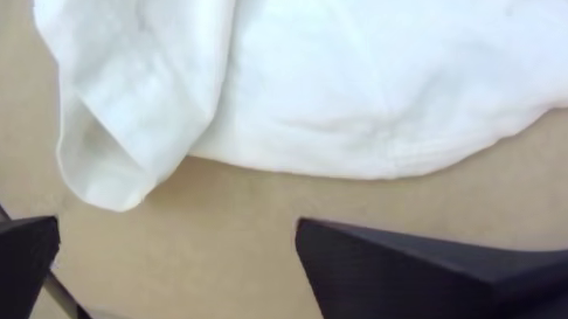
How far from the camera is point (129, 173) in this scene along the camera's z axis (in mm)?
166

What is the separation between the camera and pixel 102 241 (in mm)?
218

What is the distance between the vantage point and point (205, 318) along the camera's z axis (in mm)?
219

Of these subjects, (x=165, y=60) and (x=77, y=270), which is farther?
(x=77, y=270)

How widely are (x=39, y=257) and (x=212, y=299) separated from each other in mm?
144

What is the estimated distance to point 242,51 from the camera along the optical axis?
0.561 ft

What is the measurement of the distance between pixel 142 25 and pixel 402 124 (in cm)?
11.2

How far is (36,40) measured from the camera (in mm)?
196

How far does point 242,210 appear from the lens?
20.1cm

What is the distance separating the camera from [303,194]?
0.195 meters

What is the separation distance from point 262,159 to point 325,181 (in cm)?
3.4

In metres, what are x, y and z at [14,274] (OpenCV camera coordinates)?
(-0.058, 0.027, 0.072)

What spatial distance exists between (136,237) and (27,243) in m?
0.140

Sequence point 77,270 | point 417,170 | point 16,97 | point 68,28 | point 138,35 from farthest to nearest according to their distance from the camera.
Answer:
point 77,270 > point 16,97 > point 417,170 > point 138,35 > point 68,28

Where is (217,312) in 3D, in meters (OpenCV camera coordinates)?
(-0.034, 0.088, 0.217)

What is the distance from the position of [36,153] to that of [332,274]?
0.202 meters

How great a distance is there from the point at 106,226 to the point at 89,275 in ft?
0.137

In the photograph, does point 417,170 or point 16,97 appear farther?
point 16,97

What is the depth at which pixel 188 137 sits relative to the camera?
160 mm

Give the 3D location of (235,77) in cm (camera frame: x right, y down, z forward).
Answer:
(-2.1, -3.6, 17.3)

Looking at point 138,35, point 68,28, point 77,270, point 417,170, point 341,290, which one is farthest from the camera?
point 77,270

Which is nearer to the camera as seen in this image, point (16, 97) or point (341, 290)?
point (341, 290)

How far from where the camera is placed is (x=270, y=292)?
8.26 inches
